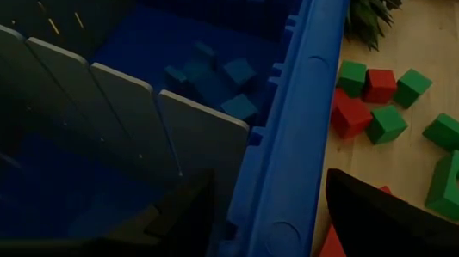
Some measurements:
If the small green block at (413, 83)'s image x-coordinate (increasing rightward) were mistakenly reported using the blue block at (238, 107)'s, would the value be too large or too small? too small
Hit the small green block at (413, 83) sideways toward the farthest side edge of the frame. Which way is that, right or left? left
